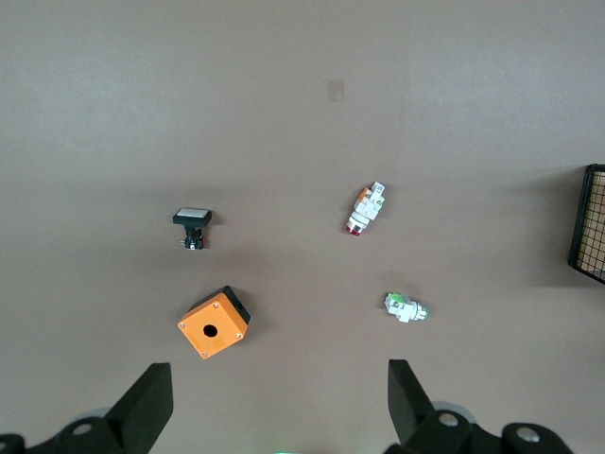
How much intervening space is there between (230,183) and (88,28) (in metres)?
0.286

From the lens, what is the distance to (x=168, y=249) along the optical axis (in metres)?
0.587

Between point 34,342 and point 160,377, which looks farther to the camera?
point 34,342

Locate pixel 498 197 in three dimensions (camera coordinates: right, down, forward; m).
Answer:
(0.289, -0.051, 0.545)

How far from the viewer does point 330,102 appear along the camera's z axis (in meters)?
0.520

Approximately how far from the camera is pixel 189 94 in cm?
52.4

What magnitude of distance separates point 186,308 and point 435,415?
22.17 inches

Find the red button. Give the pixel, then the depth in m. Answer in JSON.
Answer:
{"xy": [365, 208], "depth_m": 0.527}

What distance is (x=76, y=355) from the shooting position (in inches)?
25.37

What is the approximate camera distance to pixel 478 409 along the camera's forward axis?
2.104 ft

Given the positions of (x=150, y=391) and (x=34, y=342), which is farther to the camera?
(x=34, y=342)

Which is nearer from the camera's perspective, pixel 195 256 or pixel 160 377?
pixel 160 377

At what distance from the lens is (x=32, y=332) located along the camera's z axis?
0.636 meters

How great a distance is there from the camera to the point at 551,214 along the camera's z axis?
1.799 feet

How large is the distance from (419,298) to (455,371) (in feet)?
0.502

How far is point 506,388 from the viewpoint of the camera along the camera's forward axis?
62.8 cm

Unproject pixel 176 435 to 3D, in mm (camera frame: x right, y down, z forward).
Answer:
(-242, 383, 682)

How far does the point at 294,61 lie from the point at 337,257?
11.63 inches
